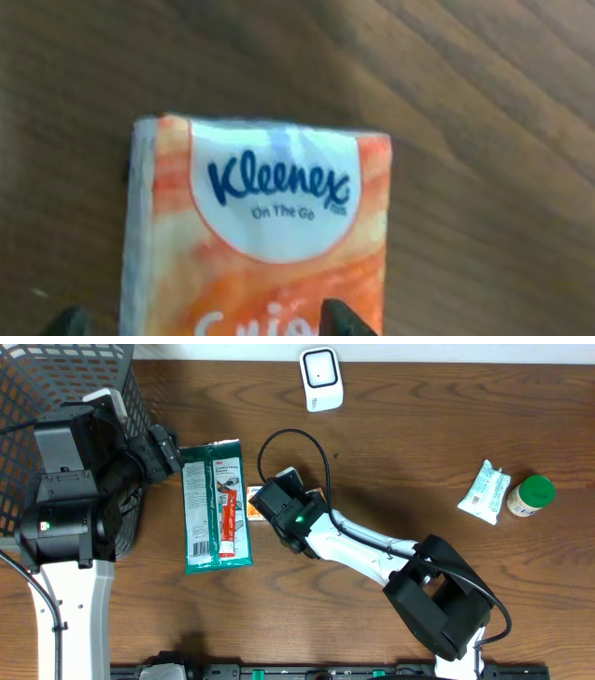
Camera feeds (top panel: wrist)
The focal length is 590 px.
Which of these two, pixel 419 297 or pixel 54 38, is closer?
pixel 54 38

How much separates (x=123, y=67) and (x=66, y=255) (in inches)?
1.68

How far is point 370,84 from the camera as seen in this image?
0.16m

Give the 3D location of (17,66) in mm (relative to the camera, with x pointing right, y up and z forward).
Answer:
(-58, 21, 113)

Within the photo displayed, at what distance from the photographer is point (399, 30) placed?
16.2 cm

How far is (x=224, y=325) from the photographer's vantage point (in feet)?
0.34

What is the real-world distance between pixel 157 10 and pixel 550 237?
0.435ft

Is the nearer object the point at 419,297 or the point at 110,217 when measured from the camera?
the point at 110,217

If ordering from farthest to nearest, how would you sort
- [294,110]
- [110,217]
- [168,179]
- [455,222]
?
1. [455,222]
2. [294,110]
3. [110,217]
4. [168,179]

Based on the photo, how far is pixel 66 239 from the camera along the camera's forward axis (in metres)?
0.12

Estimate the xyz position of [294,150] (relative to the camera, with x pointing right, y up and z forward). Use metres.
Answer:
(-0.001, 0.003, 0.111)

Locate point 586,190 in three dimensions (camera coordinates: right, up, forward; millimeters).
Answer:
(86, -6, 196)

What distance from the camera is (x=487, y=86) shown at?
0.580 ft

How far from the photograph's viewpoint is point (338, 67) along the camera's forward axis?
15.2 centimetres

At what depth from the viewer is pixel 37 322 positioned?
0.12 m

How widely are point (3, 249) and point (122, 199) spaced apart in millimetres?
27

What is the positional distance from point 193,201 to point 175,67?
0.04 meters

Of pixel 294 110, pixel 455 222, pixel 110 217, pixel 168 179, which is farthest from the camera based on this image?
pixel 455 222

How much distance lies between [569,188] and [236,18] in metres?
0.12

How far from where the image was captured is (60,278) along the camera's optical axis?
0.12m

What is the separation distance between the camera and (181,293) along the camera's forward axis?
101 mm

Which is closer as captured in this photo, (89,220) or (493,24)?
(89,220)

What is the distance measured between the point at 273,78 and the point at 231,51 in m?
0.01
